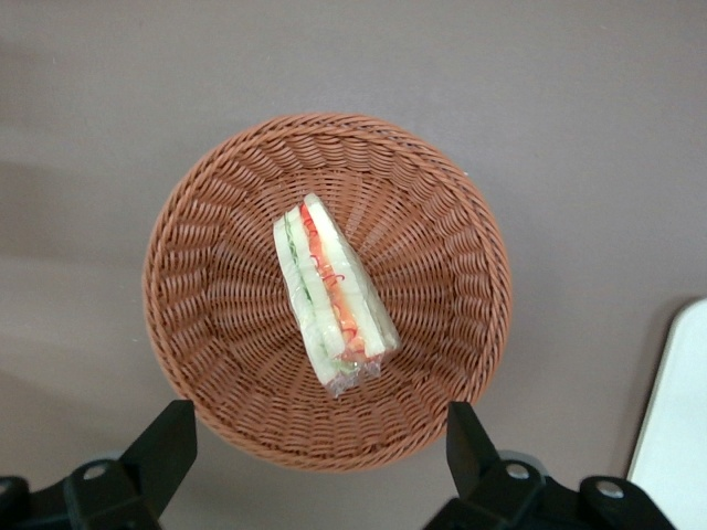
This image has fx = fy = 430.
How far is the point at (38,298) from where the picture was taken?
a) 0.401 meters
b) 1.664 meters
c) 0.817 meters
a
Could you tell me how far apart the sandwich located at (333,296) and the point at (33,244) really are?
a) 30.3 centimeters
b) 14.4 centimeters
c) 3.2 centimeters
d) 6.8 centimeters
a
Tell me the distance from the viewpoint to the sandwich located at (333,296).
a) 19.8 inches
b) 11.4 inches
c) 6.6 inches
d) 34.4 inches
b
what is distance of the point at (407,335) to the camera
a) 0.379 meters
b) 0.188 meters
a
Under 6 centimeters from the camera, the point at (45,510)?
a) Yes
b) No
b
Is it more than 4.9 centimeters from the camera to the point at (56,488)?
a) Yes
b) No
a
